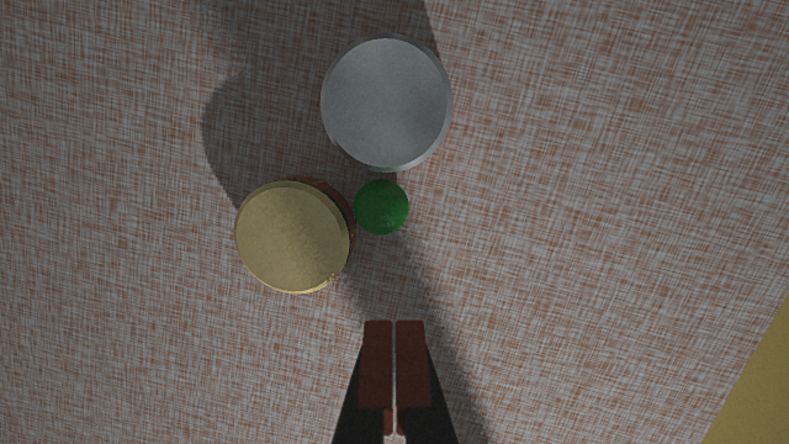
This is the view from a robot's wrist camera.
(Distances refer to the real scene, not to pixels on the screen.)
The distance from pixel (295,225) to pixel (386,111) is 9.9 cm.
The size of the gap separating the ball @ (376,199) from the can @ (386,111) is 0.6 cm.
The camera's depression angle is 74°.
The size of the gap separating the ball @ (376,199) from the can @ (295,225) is 0.5 cm.
